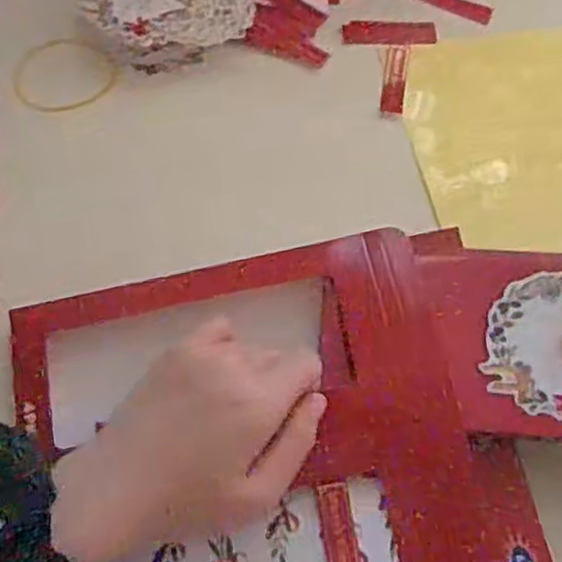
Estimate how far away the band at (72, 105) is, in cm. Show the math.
Endpoints: (13, 75), (118, 75)
True size ≈ 6.7 cm
Size in the image = 118 − 13 = 105 px
Focal length ≈ 730 px
Depth = focal length × true size / size in the image = 730 × 6.7 / 105 = 46.6 cm
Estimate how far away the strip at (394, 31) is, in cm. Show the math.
Endpoints: (340, 32), (436, 34)
True size ≈ 6.6 cm
Size in the image = √((436 − 340)² + (34 − 32)²) = 96 px
Depth = focal length × true size / size in the image = 730 × 6.6 / 96 = 50.2 cm
